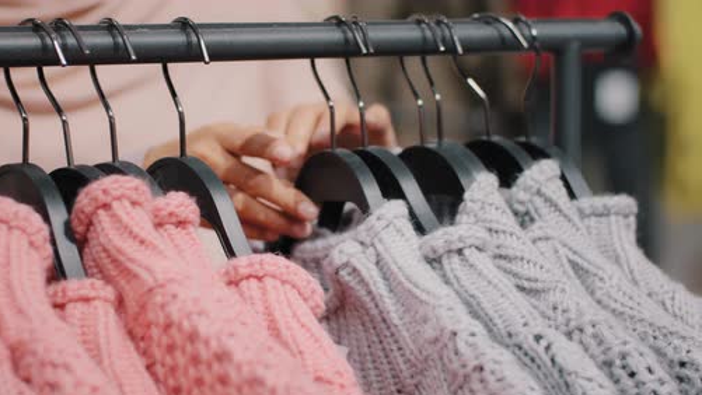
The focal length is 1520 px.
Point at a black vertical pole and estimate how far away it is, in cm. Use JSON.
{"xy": [568, 100], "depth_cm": 136.0}
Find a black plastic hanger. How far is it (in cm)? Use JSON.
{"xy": [38, 192], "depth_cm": 101.3}
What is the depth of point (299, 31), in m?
1.115
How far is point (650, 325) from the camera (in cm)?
105.5
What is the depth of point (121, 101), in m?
1.705
